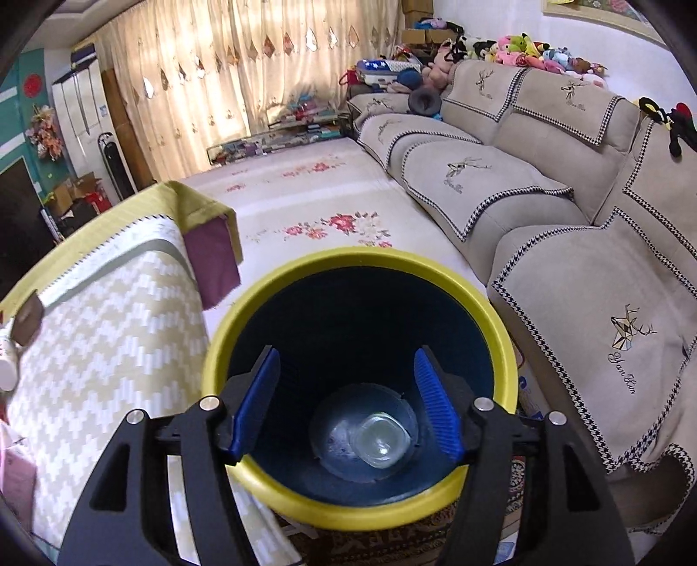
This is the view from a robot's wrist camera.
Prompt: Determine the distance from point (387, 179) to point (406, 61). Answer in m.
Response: 1.471 m.

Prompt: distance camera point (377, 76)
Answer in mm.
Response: 1571 mm.

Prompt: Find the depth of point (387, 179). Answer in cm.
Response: 142.6 cm.

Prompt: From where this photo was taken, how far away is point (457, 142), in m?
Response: 1.046 m.

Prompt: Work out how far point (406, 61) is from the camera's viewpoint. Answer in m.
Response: 1.728 m.

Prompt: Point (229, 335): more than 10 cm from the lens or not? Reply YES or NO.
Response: YES.

